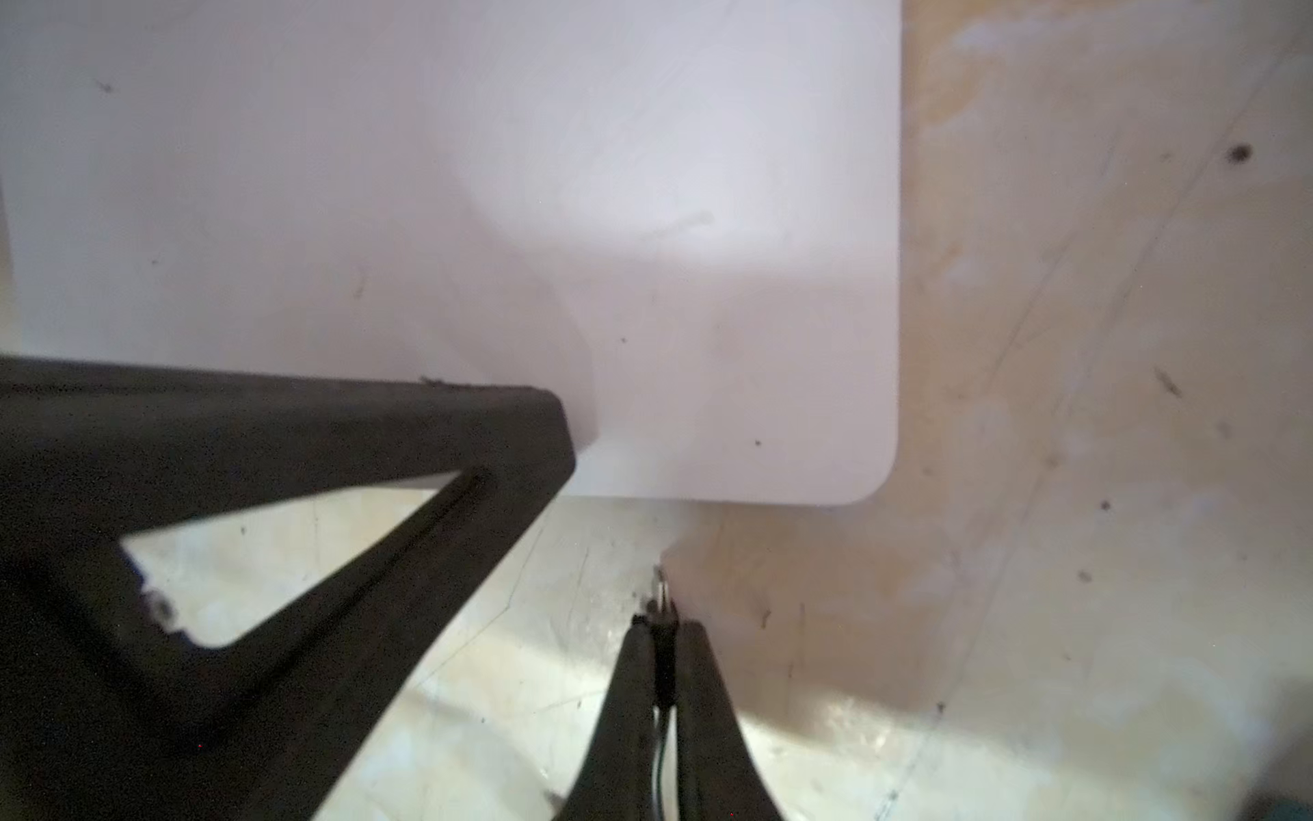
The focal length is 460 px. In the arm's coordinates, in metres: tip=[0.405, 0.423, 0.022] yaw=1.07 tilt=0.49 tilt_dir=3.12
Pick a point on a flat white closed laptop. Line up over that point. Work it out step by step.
Flat white closed laptop: at (498, 212)
Spot straight below the gripper: (663, 664)
Error right in the image ≈ -0.028 m
Error up in the image ≈ 0.084 m
Image right, in the arm's axes = (cos(yaw), sin(yaw)) = (cos(1.07), sin(1.07)) = (0.480, 0.877)
Image up, in the arm's axes = (-sin(yaw), cos(yaw)) = (-0.877, 0.480)
Move = error right × image right + error up × image up = -0.028 × (0.480, 0.877) + 0.084 × (-0.877, 0.480) = (-0.087, 0.016) m
Goal = tip + move = (0.405, 0.423) + (-0.087, 0.016) = (0.318, 0.439) m
Distance to move = √((-0.087)² + 0.016²) = 0.088 m
Lined up to begin with (within 0.02 m)? 0.088 ≥ 0.02, so no
